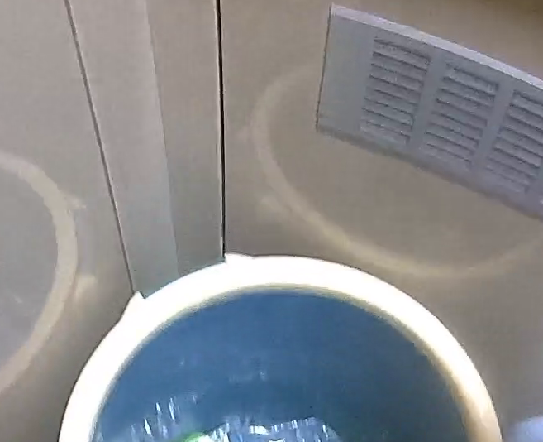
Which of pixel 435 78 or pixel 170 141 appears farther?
pixel 170 141

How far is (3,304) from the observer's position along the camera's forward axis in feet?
0.984

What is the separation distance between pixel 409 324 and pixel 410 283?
35 mm

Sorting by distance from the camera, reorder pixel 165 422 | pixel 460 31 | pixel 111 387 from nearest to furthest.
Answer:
pixel 460 31 < pixel 111 387 < pixel 165 422

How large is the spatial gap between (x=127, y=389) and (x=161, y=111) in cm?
19.3

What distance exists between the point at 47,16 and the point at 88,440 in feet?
0.806

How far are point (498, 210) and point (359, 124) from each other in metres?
0.098

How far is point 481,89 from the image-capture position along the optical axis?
0.310m

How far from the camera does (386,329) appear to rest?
441 millimetres

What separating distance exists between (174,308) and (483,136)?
22.7cm

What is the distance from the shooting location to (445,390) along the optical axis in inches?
16.19

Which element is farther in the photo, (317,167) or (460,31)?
(317,167)

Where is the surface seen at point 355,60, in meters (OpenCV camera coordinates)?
(0.048, -0.088, 0.329)

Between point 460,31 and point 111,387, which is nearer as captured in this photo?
point 460,31

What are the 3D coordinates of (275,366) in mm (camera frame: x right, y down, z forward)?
(5, 123, 522)

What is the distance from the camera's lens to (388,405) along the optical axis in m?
0.489

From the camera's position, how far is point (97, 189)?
36.6 cm

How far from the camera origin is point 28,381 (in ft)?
1.134

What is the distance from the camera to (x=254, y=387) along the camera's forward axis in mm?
541

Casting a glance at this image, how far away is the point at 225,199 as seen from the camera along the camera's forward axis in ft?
1.500

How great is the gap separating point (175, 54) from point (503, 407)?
37.7 centimetres

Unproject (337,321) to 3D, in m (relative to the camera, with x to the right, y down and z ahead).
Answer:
(0.050, 0.073, 0.460)

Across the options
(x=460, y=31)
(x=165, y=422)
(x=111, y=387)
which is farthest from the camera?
(x=165, y=422)
